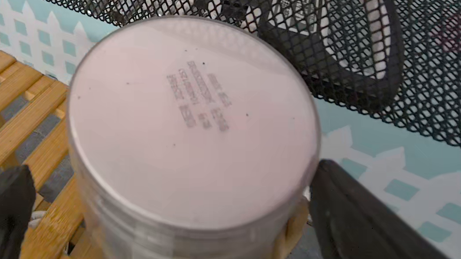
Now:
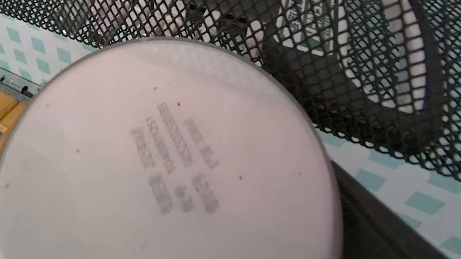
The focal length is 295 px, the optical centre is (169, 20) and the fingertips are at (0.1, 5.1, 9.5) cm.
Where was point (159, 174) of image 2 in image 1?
[186, 104]
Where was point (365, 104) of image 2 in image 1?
[339, 70]
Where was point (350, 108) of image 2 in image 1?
[328, 73]
